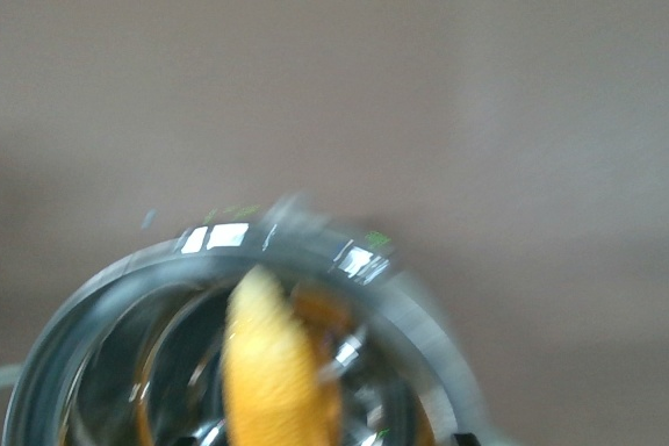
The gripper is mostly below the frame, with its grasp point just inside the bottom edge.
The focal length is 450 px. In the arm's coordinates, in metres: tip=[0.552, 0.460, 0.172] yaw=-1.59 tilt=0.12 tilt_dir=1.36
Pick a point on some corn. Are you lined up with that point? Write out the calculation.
Corn: at (277, 421)
Where the gripper would land: (351, 382)
Offset right in the image ≈ -0.027 m
Offset up in the image ≈ -0.003 m
Image right, in the arm's axes = (cos(yaw), sin(yaw)) = (cos(-1.59), sin(-1.59)) = (-0.019, -1.000)
Image up, in the arm's axes = (-sin(yaw), cos(yaw)) = (1.000, -0.019)
Move = offset right × image right + offset up × image up = -0.027 × (-0.019, -1.000) + (-0.003) × (1.000, -0.019) = (-0.002, 0.027) m
Target = tip + move = (0.552, 0.460) + (-0.002, 0.027) = (0.550, 0.487) m
Length of the move = √((-0.002)² + 0.027²) = 0.027 m
Lined up (within 0.02 m)? 0.027 ≥ 0.02, so no
